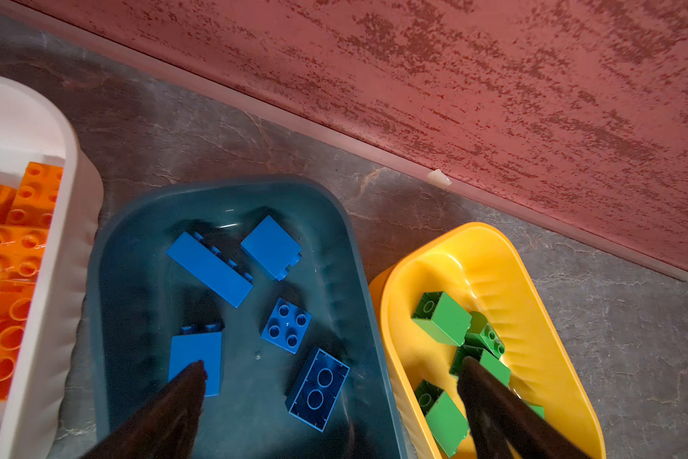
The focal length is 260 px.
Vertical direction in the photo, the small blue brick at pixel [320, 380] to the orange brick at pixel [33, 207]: up.
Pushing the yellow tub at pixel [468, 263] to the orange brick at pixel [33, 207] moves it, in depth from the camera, closer
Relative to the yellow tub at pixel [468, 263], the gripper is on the left.
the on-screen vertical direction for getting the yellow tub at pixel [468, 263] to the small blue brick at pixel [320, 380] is down
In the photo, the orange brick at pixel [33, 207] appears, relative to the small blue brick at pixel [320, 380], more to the left.
